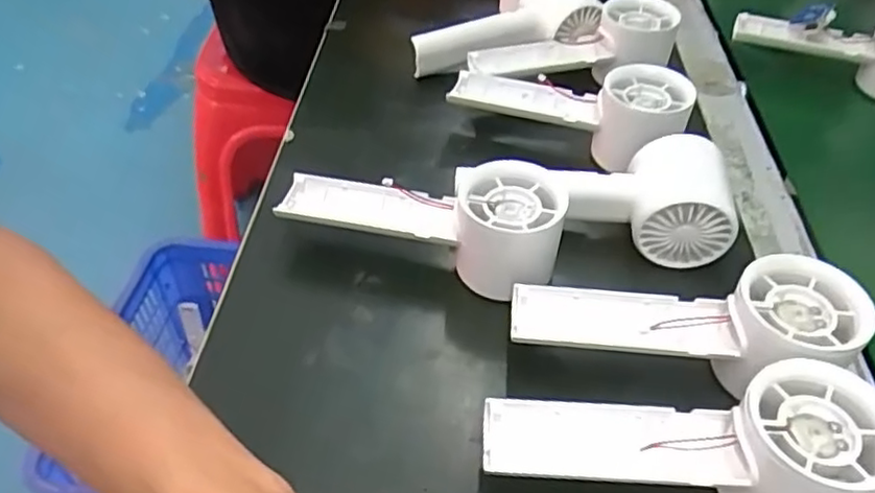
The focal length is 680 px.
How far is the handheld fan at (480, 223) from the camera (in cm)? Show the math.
Endpoints: (293, 175), (552, 276)
True size ≈ 15.9 cm
Size in pixels = sqrt((552 - 293)^2 + (276 - 175)^2) = 278 px
Distance = focal length * true size / size in pixels = 680 * 15.9 / 278 = 38.9 cm
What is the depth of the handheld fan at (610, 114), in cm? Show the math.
Endpoints: (445, 99), (695, 89)
True size ≈ 16.8 cm
Size in pixels = sqrt((695 - 445)^2 + (99 - 89)^2) = 250 px
Distance = focal length * true size / size in pixels = 680 * 16.8 / 250 = 45.7 cm
